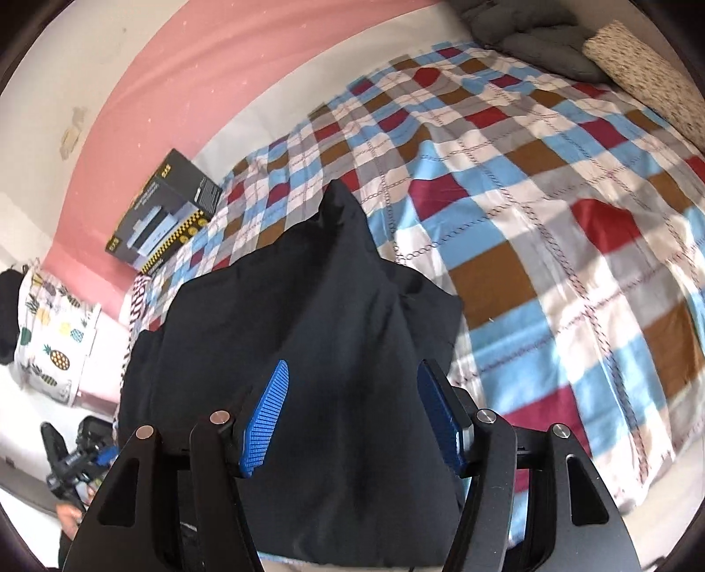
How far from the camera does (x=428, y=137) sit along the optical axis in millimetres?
370

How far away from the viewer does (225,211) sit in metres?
0.684

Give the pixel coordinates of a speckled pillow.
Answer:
(648, 83)

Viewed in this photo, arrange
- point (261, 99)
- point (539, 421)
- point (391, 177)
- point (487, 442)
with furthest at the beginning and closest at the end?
point (261, 99) > point (391, 177) > point (539, 421) > point (487, 442)

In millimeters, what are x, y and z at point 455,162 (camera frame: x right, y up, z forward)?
(149, 189, 332)

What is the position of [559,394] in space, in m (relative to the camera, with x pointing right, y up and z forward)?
(0.158, -0.075, 0.151)

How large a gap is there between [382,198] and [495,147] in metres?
0.191

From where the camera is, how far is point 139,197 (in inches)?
22.73

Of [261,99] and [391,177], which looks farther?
[261,99]

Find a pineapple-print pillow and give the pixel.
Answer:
(53,339)

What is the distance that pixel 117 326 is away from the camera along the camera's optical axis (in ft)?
2.655

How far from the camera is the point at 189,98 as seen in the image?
1.867 ft

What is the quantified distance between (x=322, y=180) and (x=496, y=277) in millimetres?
387

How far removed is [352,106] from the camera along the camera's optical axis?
61.5cm

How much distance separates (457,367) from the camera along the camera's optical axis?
21.1 cm

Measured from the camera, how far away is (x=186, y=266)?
0.681m

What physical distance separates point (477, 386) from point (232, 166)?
37.44 inches

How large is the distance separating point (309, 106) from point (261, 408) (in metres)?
0.886

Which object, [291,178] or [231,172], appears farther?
[231,172]
